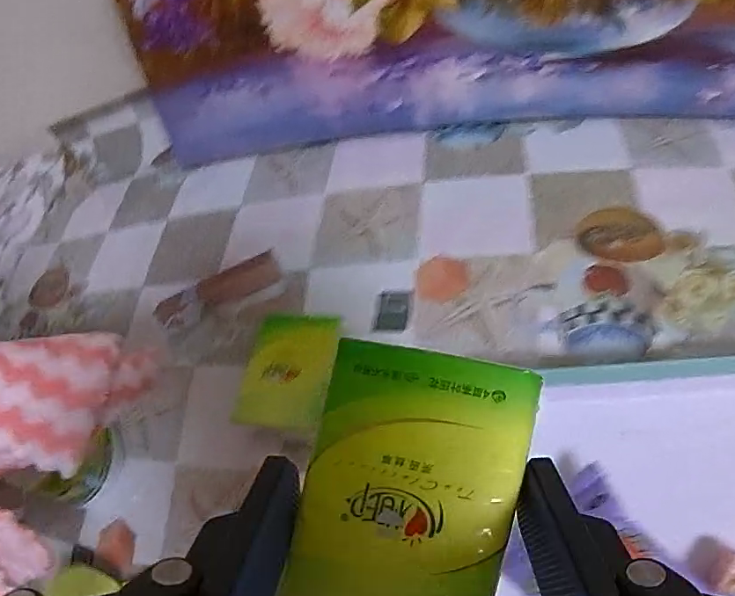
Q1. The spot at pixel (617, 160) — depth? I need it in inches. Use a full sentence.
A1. Relative to the camera, the spot at pixel (617, 160) sits at a depth of 12.5 inches.

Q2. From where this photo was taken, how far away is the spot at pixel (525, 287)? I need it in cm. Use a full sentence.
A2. The camera is separated from the spot at pixel (525, 287) by 28.7 centimetres.

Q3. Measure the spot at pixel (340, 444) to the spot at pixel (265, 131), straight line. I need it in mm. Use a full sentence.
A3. The actual distance between the spot at pixel (340, 444) and the spot at pixel (265, 131) is close to 336 millimetres.

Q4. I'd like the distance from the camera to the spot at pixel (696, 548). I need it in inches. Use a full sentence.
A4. The spot at pixel (696, 548) has a depth from the camera of 7.5 inches.

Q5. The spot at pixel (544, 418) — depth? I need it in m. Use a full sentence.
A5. In this image, the depth of the spot at pixel (544, 418) is roughly 0.244 metres.

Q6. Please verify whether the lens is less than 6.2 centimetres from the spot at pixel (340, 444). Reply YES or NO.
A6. NO

